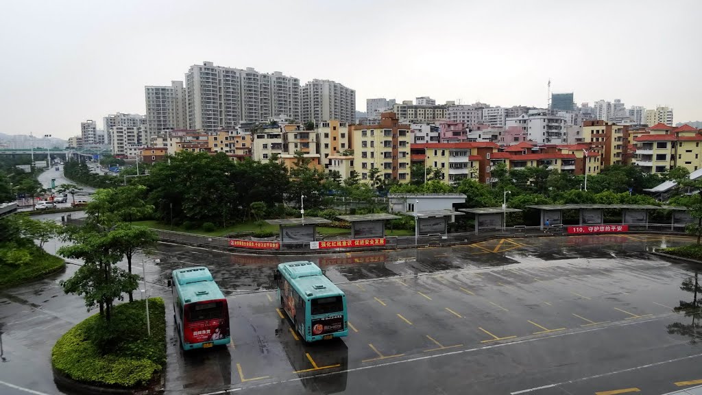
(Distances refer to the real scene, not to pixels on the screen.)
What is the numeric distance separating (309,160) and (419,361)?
173 ft

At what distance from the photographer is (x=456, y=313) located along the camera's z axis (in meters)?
23.4

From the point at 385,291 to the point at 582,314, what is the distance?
32.6 feet

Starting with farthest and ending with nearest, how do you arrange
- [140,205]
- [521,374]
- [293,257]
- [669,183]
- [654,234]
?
[669,183], [654,234], [293,257], [140,205], [521,374]

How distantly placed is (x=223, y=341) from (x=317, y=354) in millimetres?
3685

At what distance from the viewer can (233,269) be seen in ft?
109

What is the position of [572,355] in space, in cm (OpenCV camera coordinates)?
(839, 598, 1842)

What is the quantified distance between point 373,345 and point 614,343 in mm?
9683

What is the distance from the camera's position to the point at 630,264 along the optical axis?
33.6 meters

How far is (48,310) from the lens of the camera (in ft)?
81.4

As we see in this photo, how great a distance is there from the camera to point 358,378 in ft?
54.9

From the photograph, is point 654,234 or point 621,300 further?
point 654,234

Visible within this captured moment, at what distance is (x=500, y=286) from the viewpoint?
28.1m

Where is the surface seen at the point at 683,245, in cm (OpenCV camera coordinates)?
(2635, 383, 3856)

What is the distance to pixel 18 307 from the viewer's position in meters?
25.5

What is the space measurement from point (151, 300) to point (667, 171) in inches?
3099

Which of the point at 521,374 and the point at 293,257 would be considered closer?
the point at 521,374

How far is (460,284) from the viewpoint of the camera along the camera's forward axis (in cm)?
2867

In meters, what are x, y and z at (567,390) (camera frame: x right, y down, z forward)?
(7.03, 6.26, 15.79)

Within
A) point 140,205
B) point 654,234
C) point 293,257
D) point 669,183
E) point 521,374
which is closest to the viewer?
point 521,374

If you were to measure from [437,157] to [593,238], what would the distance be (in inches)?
1388

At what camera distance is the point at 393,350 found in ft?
62.3

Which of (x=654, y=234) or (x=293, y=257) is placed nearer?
(x=293, y=257)
